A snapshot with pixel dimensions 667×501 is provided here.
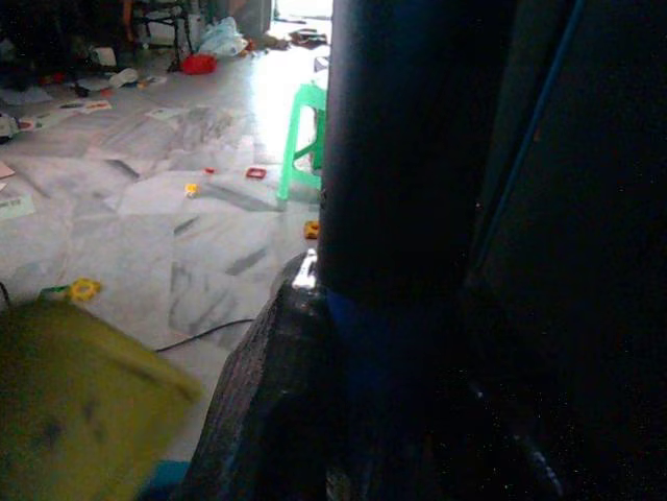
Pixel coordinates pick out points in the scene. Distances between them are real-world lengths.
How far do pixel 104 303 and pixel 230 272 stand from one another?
0.314 meters

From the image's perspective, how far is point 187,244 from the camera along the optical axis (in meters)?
1.239

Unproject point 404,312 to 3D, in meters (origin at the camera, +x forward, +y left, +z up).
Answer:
(0.064, -0.010, -0.010)

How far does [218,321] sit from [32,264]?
1.821ft

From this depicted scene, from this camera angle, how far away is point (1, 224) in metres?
1.250

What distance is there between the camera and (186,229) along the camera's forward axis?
1297 millimetres

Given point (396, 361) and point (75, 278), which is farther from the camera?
point (75, 278)

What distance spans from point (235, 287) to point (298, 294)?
1085 millimetres

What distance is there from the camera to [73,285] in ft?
3.539

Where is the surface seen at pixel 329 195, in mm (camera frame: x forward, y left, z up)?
(66, 1, 8)

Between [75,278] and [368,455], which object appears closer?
[368,455]

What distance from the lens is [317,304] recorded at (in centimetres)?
6.7

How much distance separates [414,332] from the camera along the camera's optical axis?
65 mm

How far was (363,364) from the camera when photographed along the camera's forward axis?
67 millimetres

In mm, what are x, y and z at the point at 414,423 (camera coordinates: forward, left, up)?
(70, -13, -29)

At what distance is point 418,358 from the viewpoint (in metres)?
0.066

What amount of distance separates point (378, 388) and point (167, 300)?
1.093m

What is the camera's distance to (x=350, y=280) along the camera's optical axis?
6.5 centimetres

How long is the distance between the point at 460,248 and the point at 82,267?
127.8 cm
